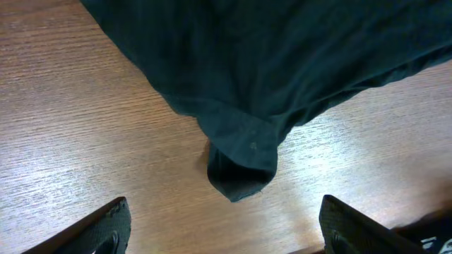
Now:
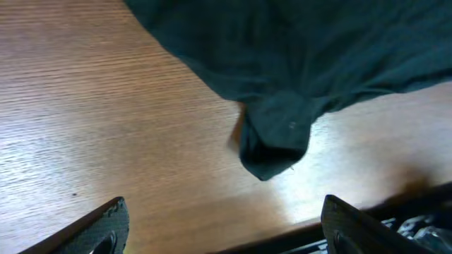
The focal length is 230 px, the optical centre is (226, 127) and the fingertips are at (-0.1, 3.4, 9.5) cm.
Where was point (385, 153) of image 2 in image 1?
[417, 167]
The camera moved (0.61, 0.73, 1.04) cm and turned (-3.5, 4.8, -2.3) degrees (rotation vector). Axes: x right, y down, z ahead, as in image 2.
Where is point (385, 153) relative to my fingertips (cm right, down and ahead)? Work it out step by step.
In image 1: (417, 167)
Lens distortion: small
With the camera's turn undone = (417, 167) rotated by (3.5, -4.8, 2.3) degrees = (384, 157)
Disparity in y = 157 - 153 = 4 px, too small to triangulate
Depth ≈ 26.9 cm
Right of the camera ≈ 18.8 cm
Down from the camera ≈ 3.1 cm
From the fingertips = (right, down, depth) - fingertips = (18.8, 3.1, 26.9) - (-0.1, 3.4, 9.5) = (18.9, -0.3, 17.4) cm
Is that point where the fingertips would close? no
